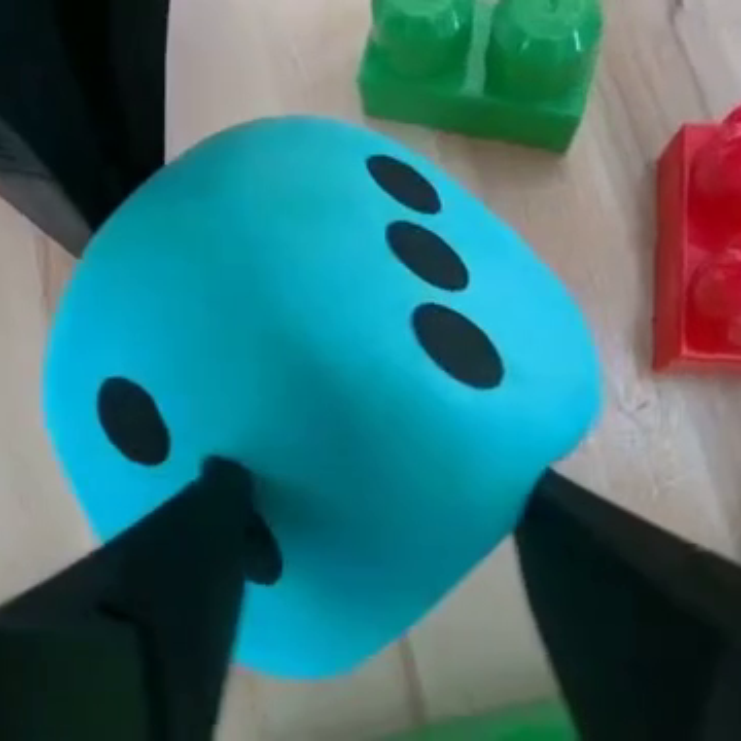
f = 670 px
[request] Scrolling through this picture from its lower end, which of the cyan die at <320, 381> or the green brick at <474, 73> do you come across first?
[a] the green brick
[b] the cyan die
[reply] [b] the cyan die
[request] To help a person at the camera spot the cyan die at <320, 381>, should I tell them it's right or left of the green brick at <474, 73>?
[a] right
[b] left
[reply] [b] left
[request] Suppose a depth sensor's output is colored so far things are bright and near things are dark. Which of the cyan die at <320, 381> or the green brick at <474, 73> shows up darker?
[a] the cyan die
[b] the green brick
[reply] [a] the cyan die
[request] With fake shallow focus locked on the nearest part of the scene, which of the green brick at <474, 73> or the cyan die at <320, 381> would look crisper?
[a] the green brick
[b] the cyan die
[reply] [b] the cyan die
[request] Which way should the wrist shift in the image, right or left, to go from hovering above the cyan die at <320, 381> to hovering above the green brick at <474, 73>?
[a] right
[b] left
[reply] [a] right
